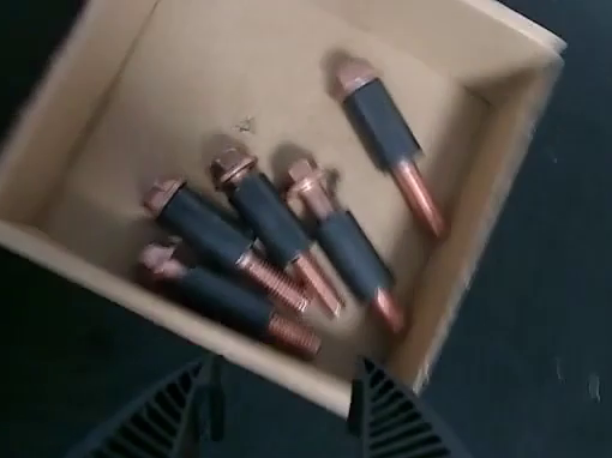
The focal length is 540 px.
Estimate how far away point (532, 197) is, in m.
0.233
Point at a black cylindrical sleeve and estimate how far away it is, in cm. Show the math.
Position in the image: (343, 240)
Endpoints: (328, 218), (376, 290)
Apparent size = √((376 − 328)² + (290 − 218)²) = 87 px
Actual size ≈ 3.4 cm
Distance from the camera = focal length × actual size / apparent size = 540 × 3.4 / 87 = 21.1 cm
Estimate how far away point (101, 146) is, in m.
0.222
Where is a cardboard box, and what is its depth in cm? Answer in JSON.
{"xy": [151, 78], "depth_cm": 22.4}
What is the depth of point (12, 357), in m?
0.211
